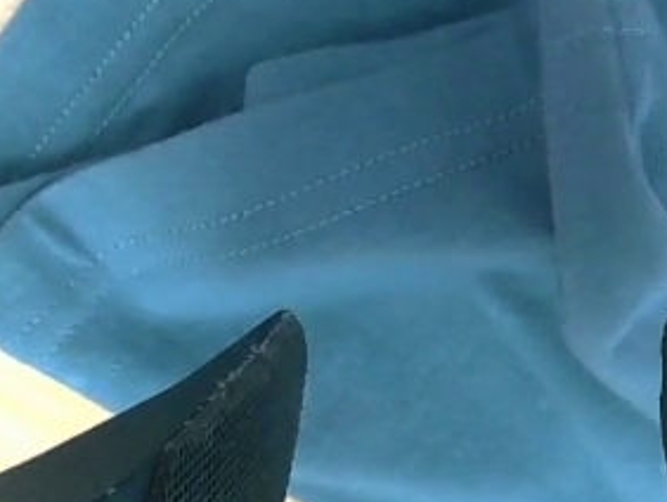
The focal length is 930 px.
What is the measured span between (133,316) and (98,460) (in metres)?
0.087

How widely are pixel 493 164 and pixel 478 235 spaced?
0.014 m

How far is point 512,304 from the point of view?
194 millimetres

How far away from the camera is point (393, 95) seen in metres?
0.160

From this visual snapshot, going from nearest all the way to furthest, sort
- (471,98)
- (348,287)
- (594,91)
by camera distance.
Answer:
(594,91) → (471,98) → (348,287)

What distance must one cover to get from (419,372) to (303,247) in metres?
0.051

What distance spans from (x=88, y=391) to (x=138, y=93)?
0.060 meters

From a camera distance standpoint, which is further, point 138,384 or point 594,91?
point 138,384

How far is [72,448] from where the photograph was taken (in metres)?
0.099

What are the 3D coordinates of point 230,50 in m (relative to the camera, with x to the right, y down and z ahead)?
(-0.017, -0.035, 0.163)

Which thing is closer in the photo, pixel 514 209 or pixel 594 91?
pixel 594 91

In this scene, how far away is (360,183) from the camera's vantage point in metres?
0.166

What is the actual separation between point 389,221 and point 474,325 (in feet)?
0.137

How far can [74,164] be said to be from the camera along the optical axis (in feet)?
0.557

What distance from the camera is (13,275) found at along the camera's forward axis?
170 mm

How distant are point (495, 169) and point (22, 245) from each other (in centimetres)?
8.3

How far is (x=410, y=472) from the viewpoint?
220mm

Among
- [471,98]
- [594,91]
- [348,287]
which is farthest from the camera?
[348,287]

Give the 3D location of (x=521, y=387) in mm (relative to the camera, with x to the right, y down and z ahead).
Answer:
(44, 31, 211)

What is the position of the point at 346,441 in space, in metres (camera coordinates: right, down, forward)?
(0.004, 0.043, 0.213)

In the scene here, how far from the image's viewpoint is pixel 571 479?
0.228m

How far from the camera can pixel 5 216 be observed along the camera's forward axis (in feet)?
0.547
